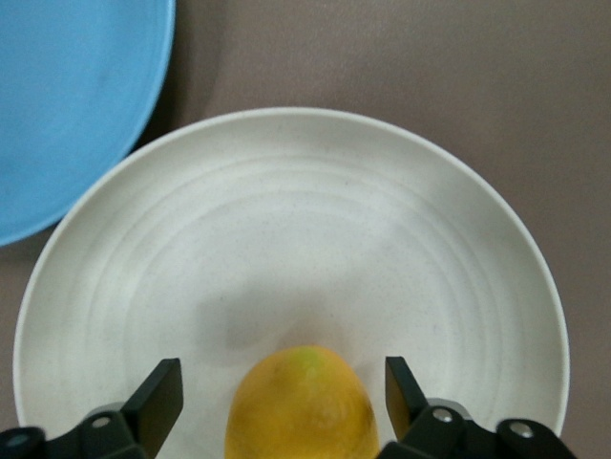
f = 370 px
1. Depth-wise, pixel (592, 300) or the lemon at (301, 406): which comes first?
It's the lemon at (301, 406).
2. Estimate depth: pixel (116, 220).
6 inches or so.
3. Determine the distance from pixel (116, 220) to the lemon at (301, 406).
4 inches
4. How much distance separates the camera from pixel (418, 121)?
Around 7 inches.
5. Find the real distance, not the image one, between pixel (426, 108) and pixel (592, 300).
It comes to 5 inches.
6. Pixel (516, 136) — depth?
Somewhere near 7 inches.
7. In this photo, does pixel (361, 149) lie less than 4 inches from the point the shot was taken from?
no
